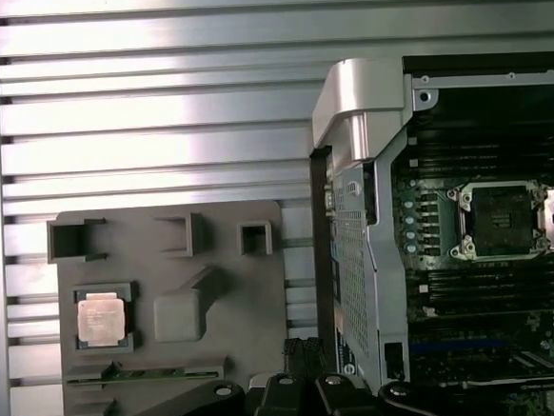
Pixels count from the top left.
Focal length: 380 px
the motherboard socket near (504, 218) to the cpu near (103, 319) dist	39 cm
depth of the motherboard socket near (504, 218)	36 cm
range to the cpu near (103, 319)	35 cm
